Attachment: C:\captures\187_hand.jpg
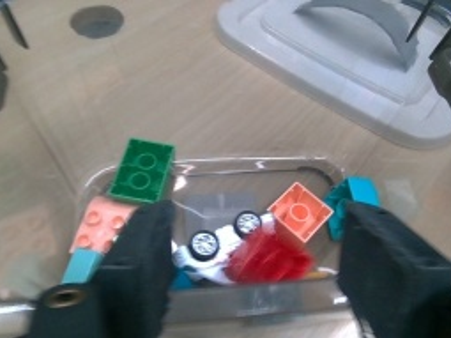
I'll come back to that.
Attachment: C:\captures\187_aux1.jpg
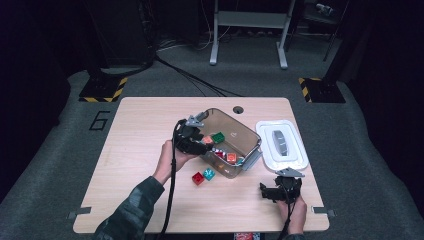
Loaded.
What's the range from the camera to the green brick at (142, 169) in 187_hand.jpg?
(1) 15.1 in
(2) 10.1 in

(2)

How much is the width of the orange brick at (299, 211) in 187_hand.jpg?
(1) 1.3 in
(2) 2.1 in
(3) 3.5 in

(1)

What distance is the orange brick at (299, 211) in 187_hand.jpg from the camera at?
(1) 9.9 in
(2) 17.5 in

(1)

